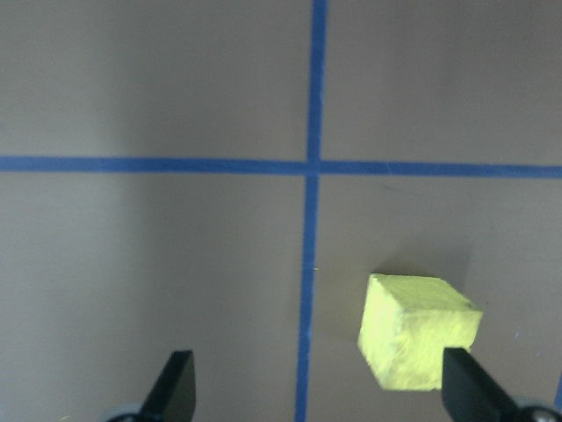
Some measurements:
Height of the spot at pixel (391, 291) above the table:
3.1 cm.
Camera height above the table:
27.9 cm.
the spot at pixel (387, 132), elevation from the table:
0.0 cm.
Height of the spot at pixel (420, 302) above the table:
4.7 cm.
